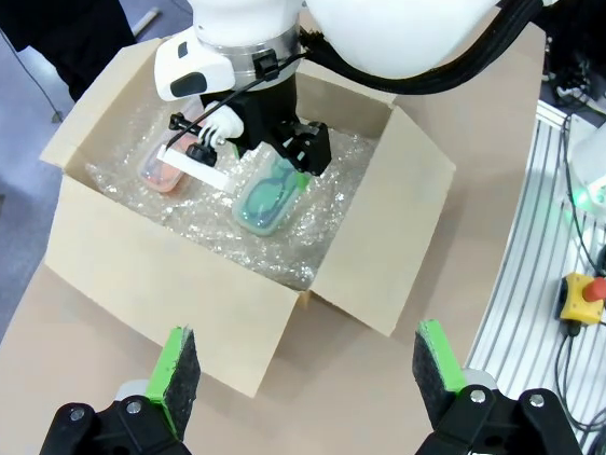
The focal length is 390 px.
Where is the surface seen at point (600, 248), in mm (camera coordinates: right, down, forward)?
(612, 44, 642)

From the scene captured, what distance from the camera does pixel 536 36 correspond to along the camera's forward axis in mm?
651

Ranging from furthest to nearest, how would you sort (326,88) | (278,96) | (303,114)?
(303,114), (326,88), (278,96)

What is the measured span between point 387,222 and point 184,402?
1.116 feet

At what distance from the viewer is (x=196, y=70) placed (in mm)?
295

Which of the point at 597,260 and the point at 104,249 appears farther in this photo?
the point at 597,260

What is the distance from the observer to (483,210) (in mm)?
511

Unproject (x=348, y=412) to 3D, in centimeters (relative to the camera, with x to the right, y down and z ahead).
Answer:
(5.5, 22.0, 43.0)

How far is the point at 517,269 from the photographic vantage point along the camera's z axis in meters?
0.635

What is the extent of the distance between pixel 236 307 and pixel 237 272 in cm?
3.7

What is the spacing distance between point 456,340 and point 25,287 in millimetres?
1603

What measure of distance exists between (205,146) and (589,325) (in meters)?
0.678

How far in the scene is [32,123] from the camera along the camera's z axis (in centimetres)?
163.4

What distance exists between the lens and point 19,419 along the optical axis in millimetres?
415

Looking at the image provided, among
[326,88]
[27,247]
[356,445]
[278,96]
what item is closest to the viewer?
[278,96]

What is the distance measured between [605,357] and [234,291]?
2.270ft

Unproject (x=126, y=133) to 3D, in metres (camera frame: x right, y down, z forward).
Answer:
(-0.261, -0.140, 0.529)

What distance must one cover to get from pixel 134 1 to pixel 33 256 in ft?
5.520

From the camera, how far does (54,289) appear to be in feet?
1.590

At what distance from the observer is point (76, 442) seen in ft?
0.243

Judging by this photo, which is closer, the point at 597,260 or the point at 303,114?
the point at 303,114

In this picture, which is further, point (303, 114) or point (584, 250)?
point (584, 250)

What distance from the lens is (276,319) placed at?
385 millimetres
